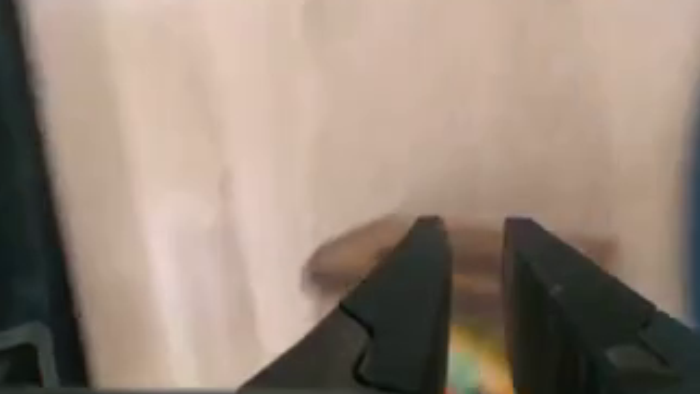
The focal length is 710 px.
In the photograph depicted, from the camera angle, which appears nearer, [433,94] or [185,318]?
[433,94]

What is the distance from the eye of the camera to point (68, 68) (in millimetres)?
303

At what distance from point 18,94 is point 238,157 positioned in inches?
4.60

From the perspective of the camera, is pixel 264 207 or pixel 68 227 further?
pixel 68 227

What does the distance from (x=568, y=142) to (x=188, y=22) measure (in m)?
0.151

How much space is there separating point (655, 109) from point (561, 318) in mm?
147

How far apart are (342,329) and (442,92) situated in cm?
16.5

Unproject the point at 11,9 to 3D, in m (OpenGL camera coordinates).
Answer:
(-0.146, 0.082, -0.313)

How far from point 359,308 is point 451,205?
0.158m

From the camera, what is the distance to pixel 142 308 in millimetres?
303

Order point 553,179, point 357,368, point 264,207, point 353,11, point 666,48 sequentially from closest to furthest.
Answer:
point 357,368
point 666,48
point 553,179
point 353,11
point 264,207

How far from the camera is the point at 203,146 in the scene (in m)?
0.277

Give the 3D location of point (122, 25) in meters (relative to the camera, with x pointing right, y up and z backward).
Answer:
(-0.090, 0.069, -0.286)

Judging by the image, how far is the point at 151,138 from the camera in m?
0.288

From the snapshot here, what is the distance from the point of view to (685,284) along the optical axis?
0.203 metres

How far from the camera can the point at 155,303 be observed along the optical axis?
0.982 feet

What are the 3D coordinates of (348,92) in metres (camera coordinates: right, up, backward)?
(0.000, 0.037, -0.244)

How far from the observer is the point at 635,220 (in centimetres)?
20.7

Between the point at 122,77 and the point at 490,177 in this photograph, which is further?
the point at 122,77

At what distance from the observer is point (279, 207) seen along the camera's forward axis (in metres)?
0.265

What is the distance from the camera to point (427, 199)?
0.237 m

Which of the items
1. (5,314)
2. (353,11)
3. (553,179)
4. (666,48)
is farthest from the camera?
(5,314)

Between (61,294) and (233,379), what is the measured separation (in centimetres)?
9.1
